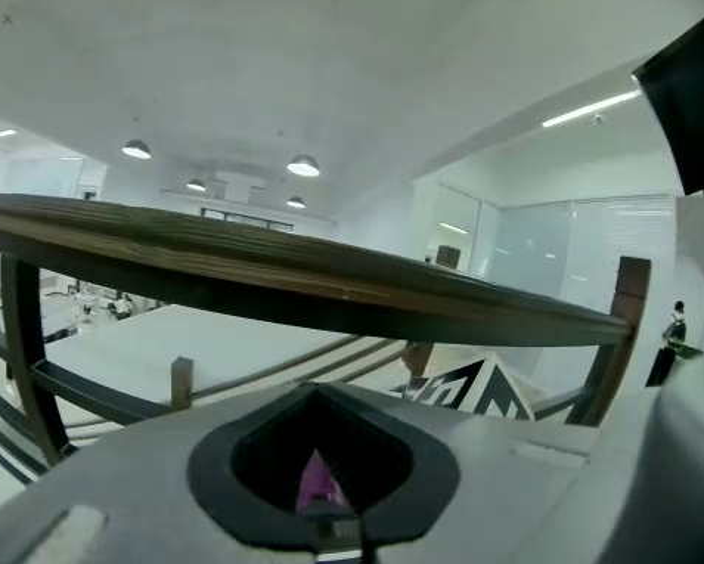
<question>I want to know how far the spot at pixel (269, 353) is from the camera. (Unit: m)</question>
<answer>Approximately 1.658 m.</answer>
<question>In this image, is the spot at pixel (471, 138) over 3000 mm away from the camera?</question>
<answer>No.</answer>
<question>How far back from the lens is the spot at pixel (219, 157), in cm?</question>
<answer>Approximately 519.8 cm.</answer>
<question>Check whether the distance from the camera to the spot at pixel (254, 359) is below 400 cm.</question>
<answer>Yes.</answer>
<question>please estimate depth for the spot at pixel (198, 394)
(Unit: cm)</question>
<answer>Approximately 150.2 cm.</answer>
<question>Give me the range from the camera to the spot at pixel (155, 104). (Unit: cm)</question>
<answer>Approximately 258.5 cm.</answer>
